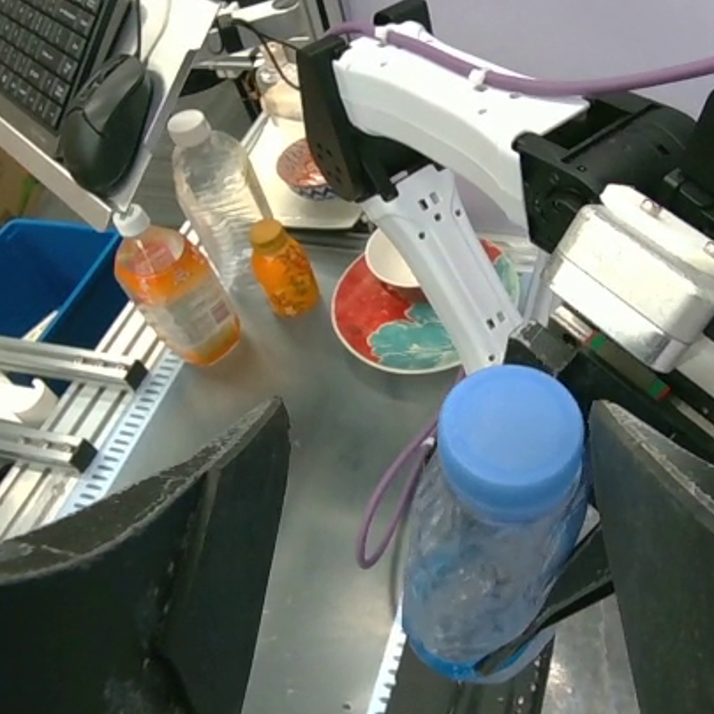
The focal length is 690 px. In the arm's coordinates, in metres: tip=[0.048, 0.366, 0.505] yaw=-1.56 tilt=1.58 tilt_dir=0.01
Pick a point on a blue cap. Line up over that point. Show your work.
Blue cap: pixel (512, 425)
Going straight down, the gripper lands at: (440, 425)
Offset right in the image ≈ 0.016 m
Offset up in the image ≈ -0.001 m
Image right, in the arm's axes = (cos(yaw), sin(yaw)) = (cos(-1.56), sin(-1.56)) = (0.011, -1.000)
Image up, in the arm's axes = (-sin(yaw), cos(yaw)) = (1.000, 0.011)
Move = offset right × image right + offset up × image up = 0.016 × (0.011, -1.000) + (-0.001) × (1.000, 0.011) = (-0.001, -0.016) m
Target = tip + move = (0.048, 0.366) + (-0.001, -0.016) = (0.047, 0.350) m
Distance to move = √((-0.001)² + (-0.016)²) = 0.016 m
Already lined up (within 0.02 m)? 0.016 < 0.02, so yes
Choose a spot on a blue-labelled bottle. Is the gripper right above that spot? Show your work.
Blue-labelled bottle: pixel (499, 505)
Going straight down, the gripper lands at: (440, 425)
Offset right in the image ≈ 0.012 m
Offset up in the image ≈ -0.016 m
Image right, in the arm's axes = (cos(yaw), sin(yaw)) = (cos(-1.56), sin(-1.56)) = (0.011, -1.000)
Image up, in the arm's axes = (-sin(yaw), cos(yaw)) = (1.000, 0.011)
Move = offset right × image right + offset up × image up = 0.012 × (0.011, -1.000) + (-0.016) × (1.000, 0.011) = (-0.016, -0.012) m
Target = tip + move = (0.048, 0.366) + (-0.016, -0.012) = (0.032, 0.354) m
Distance to move = √((-0.016)² + (-0.012)²) = 0.02000 m
Lined up (within 0.02 m)? 0.02000 ≥ 0.02, so no
